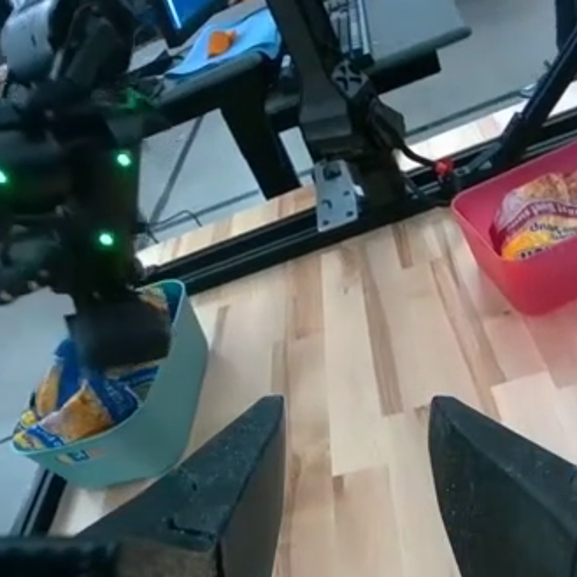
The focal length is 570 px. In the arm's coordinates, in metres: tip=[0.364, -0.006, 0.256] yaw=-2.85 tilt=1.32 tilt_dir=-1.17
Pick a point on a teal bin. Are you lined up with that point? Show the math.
Teal bin: at (156, 407)
Spot straight below the gripper: below the image
Error right in the image ≈ -0.224 m
Error up in the image ≈ 0.263 m
Image right, in the arm's axes = (cos(yaw), sin(yaw)) = (cos(-2.85), sin(-2.85)) = (-0.958, -0.287)
Image up, in the arm's axes = (-sin(yaw), cos(yaw)) = (0.287, -0.958)
Move = error right · image right + error up · image up = -0.224 · (-0.958, -0.287) + 0.263 · (0.287, -0.958) = (0.290, -0.188) m
New position = tip + move = (0.364, -0.006) + (0.290, -0.188) = (0.654, -0.194) m
Distance to move = √(0.290² + (-0.188)²) = 0.346 m
Lined up (within 0.02 m)? 0.346 ≥ 0.02, so no
